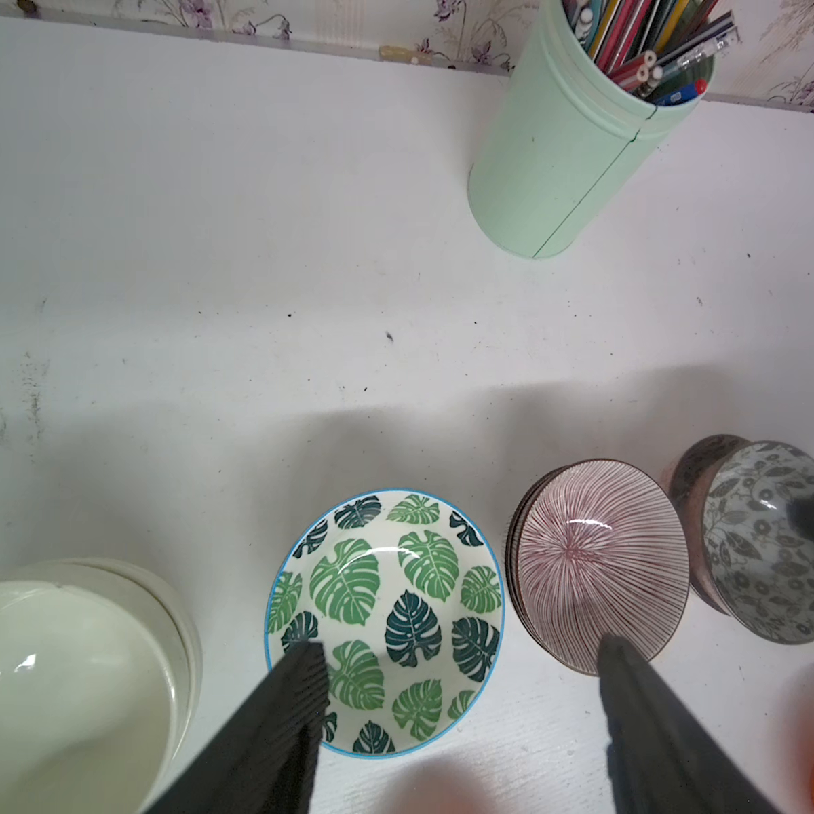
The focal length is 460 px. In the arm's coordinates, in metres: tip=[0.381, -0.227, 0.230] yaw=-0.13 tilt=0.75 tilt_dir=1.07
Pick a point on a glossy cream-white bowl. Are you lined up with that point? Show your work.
Glossy cream-white bowl: pixel (13, 702)
Going straight down, the gripper lands at: (363, 563)
Gap right in the image ~ -0.153 m
Gap up in the image ~ -0.048 m
Image right, in the arm's axes = (cos(yaw), sin(yaw)) = (cos(-0.13), sin(-0.13)) = (0.992, -0.130)
Image up, in the arm's axes = (-sin(yaw), cos(yaw)) = (0.130, 0.992)
Move = gap right * image right + gap up * image up = -0.153 * (0.992, -0.130) + (-0.048) * (0.130, 0.992) = (-0.158, -0.028) m
Goal = tip + move = (0.381, -0.227) + (-0.158, -0.028) = (0.223, -0.255) m
Length of the move = sqrt((-0.158)**2 + (-0.028)**2) = 0.160 m
Lined up (within 0.02 m)? 0.160 >= 0.02, so no
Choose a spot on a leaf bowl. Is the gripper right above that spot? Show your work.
Leaf bowl: pixel (389, 589)
Going straight down, the gripper lands at: (363, 563)
Gap right in the image ~ 0.016 m
Gap up in the image ~ -0.015 m
Image right, in the arm's axes = (cos(yaw), sin(yaw)) = (cos(-0.13), sin(-0.13)) = (0.992, -0.130)
Image up, in the arm's axes = (-sin(yaw), cos(yaw)) = (0.130, 0.992)
Move = gap right * image right + gap up * image up = 0.016 * (0.992, -0.130) + (-0.015) * (0.130, 0.992) = (0.014, -0.017) m
Goal = tip + move = (0.381, -0.227) + (0.014, -0.017) = (0.395, -0.244) m
Length of the move = sqrt(0.014**2 + (-0.017)**2) = 0.022 m
Lined up (within 0.02 m)? 0.022 >= 0.02, so no
